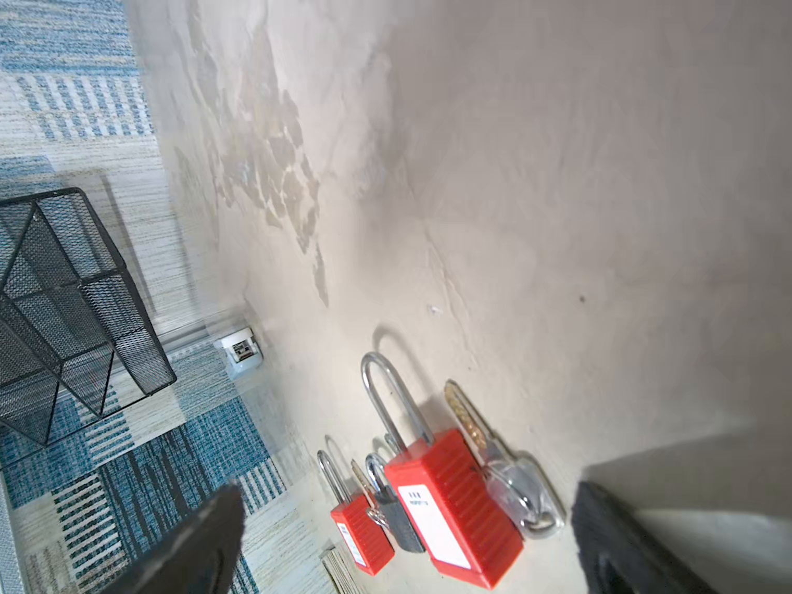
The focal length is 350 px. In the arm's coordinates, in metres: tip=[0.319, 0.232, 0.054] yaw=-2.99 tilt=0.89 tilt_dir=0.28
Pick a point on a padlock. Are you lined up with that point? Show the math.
Padlock: pixel (472, 539)
Spot straight below the gripper: (497, 428)
Gap right in the picture ~ 0.007 m (measured in the arm's xy plane; from this camera angle, the point appears left of the landing spot)
Gap up in the picture ~ -0.031 m
Picture right, in the arm's axes = (cos(yaw), sin(yaw)) = (cos(-2.99), sin(-2.99)) = (-0.989, -0.151)
Picture up, in the arm's axes = (-sin(yaw), cos(yaw)) = (0.151, -0.989)
Move = gap right * picture right + gap up * picture up = 0.007 * (-0.989, -0.151) + (-0.031) * (0.151, -0.989) = (-0.012, 0.030) m
Goal = tip + move = (0.319, 0.232) + (-0.012, 0.030) = (0.307, 0.262) m
Distance to move = sqrt((-0.012)**2 + 0.030**2) = 0.032 m
Lined up (within 0.02 m)? 0.032 >= 0.02, so no
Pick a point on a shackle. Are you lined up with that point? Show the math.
Shackle: pixel (371, 358)
Spot straight below the gripper: (497, 428)
Gap right in the picture ~ -0.057 m
Gap up in the picture ~ -0.004 m
Picture right, in the arm's axes = (cos(yaw), sin(yaw)) = (cos(-2.99), sin(-2.99)) = (-0.989, -0.151)
Picture up, in the arm's axes = (-sin(yaw), cos(yaw)) = (0.151, -0.989)
Move = gap right * picture right + gap up * picture up = -0.057 * (-0.989, -0.151) + (-0.004) * (0.151, -0.989) = (0.056, 0.013) m
Goal = tip + move = (0.319, 0.232) + (0.056, 0.013) = (0.375, 0.245) m
Distance to move = sqrt(0.056**2 + 0.013**2) = 0.057 m
Lined up (within 0.02 m)? 0.057 >= 0.02, so no
